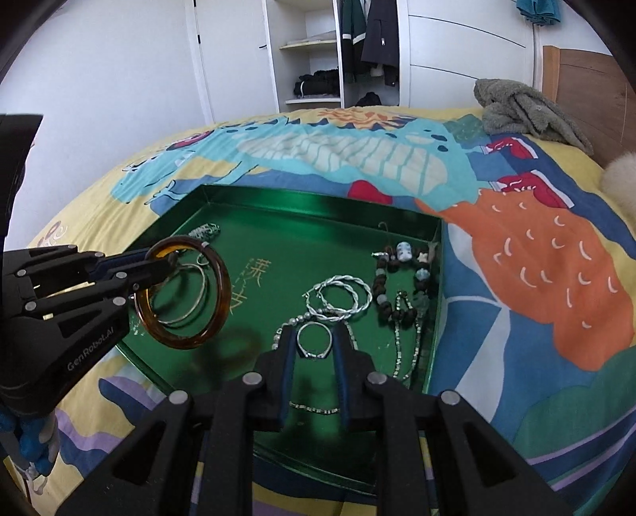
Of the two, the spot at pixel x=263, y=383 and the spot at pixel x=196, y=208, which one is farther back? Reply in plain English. I think the spot at pixel x=196, y=208.
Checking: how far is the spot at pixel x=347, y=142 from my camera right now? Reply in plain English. Approximately 41.6 centimetres.
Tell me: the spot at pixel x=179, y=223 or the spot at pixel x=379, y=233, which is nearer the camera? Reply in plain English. I'd say the spot at pixel x=379, y=233.
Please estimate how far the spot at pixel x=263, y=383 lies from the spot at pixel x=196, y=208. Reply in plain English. Looks like 28.5 centimetres.
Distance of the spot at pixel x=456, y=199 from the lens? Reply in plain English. Roughly 24.4 centimetres.
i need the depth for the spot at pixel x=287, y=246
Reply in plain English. Maybe 23.2 centimetres.
